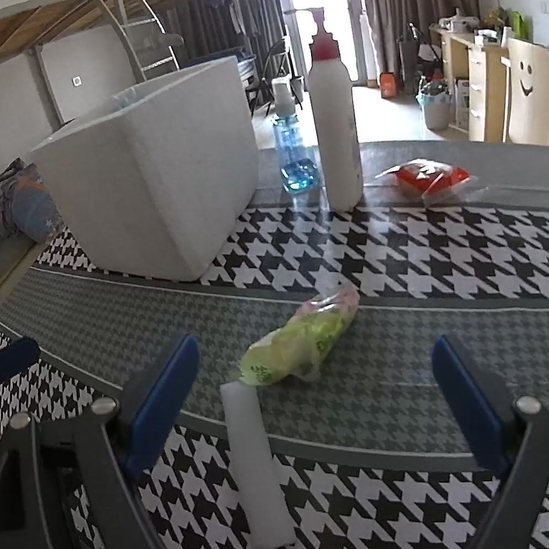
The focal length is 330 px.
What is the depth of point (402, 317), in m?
0.22
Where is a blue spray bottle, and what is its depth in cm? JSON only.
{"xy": [295, 149], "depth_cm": 34.4}
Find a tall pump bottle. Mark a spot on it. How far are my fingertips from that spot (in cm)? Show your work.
Where the fingertips would meet: at (316, 338), depth: about 12.9 cm
Tall pump bottle: at (336, 133), depth: about 27.9 cm
Forward = object depth - fingertip depth = 27.9 - 12.9 = 15.0 cm
Right of the fingertips: about 1.8 cm
Down from the fingertips: about -13.6 cm
Straight-line distance = sqrt(forward^2 + right^2 + down^2) = sqrt(15.0^2 + 1.8^2 + (-13.6)^2) = 20.3 cm
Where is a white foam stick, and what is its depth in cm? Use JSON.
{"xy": [257, 463], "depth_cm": 14.9}
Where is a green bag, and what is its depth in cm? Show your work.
Position in the image: (301, 347)
Edge pixels: (287, 321), (321, 364)
Size in pixels = sqrt((321 - 287)^2 + (364 - 321)^2) = 55 px
Physical size: about 3.1 cm
Distance = focal length * physical size / size in pixels = 330 * 3.1 / 55 = 18.6 cm
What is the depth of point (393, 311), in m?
0.23
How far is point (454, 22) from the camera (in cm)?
192.0
